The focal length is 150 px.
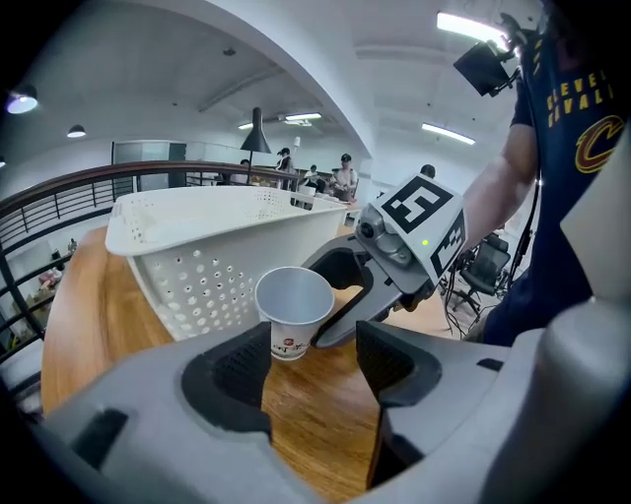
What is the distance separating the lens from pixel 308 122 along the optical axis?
369.4cm

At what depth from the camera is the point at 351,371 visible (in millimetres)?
145

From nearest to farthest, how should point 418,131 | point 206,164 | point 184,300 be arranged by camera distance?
1. point 184,300
2. point 206,164
3. point 418,131

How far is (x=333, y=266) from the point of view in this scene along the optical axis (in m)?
0.186

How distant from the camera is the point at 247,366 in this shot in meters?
0.061

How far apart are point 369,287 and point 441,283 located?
2.433m

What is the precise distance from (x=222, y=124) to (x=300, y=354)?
284.97 inches

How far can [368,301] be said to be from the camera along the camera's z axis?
0.394 feet

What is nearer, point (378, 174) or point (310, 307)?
point (310, 307)

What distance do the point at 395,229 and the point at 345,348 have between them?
6.25 inches

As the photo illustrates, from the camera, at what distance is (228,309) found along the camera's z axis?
11.0 cm

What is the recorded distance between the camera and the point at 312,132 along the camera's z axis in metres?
4.442

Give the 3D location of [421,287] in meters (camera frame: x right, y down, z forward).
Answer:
(0.093, 0.032, 0.111)

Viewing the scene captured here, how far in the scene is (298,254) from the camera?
0.617 feet

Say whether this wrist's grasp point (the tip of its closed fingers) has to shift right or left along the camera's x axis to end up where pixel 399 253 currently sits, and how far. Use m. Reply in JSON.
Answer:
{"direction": "right", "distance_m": 0.069}

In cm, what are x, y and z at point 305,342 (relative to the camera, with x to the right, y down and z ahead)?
(-0.8, 8.4, 12.4)

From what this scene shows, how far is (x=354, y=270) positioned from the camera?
187 mm

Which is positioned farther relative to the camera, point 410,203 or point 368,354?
point 410,203

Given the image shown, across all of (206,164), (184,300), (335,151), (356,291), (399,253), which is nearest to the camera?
(184,300)

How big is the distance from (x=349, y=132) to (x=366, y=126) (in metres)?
0.632

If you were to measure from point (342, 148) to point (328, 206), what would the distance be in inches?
204.70

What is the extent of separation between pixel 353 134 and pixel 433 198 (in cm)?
346.7

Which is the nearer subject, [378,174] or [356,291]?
[356,291]

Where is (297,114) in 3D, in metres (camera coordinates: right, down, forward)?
(-0.483, -3.962, 3.375)

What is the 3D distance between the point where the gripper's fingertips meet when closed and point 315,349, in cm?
8.9

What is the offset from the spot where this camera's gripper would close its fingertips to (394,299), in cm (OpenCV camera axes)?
(5.9, -1.3, 0.1)

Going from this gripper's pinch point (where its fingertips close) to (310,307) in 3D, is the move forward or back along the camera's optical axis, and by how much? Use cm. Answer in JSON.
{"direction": "forward", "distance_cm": 4.4}
